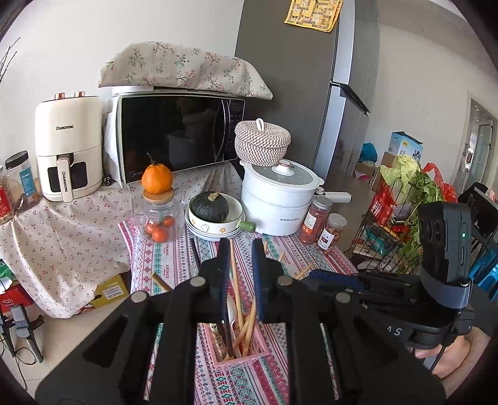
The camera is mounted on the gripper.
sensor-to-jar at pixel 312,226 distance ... 20.3 in
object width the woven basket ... 6.0 in
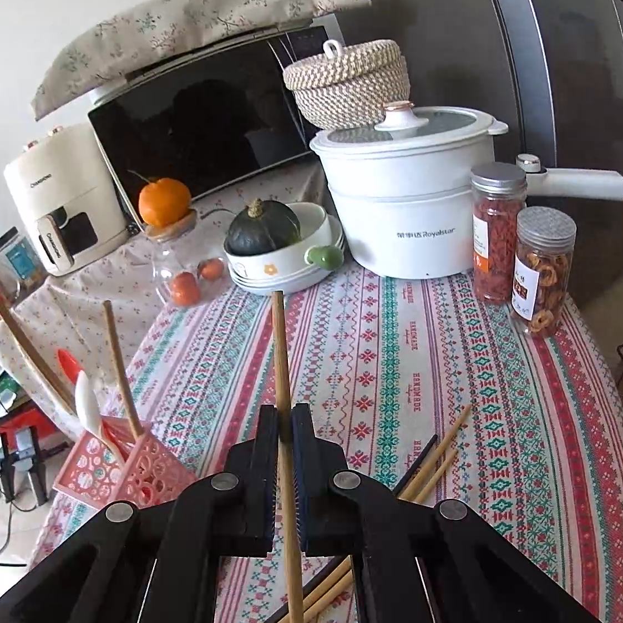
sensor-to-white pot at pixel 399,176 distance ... 11.7 in
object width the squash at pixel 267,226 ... 3.7 in
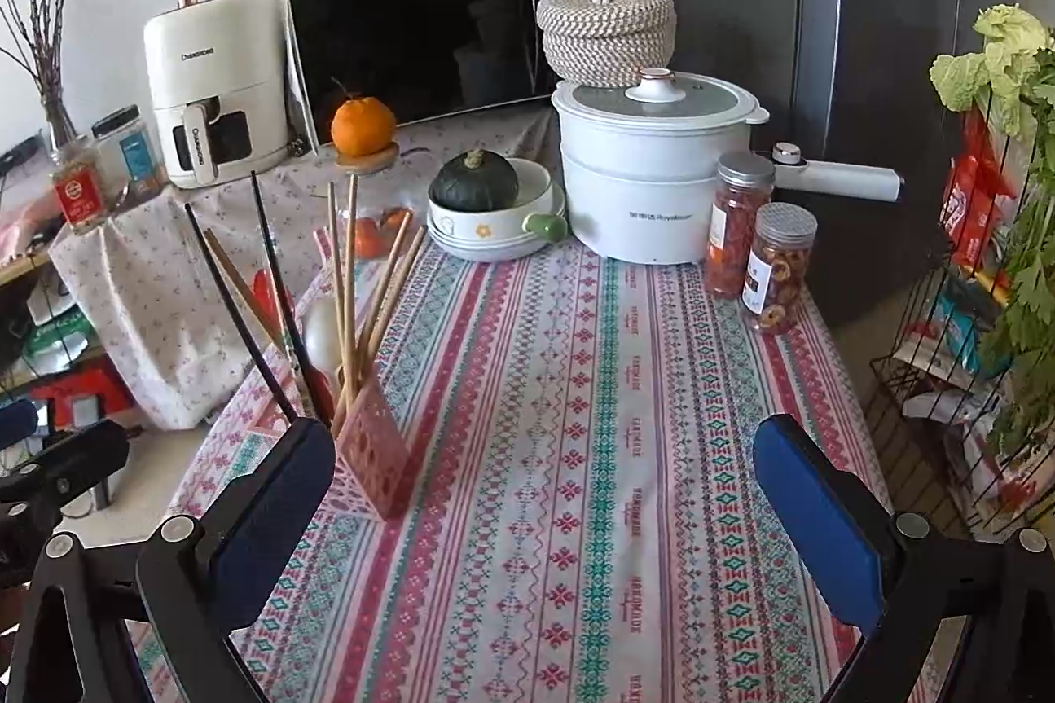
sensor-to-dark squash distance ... 21.9 in
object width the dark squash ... 3.9 in
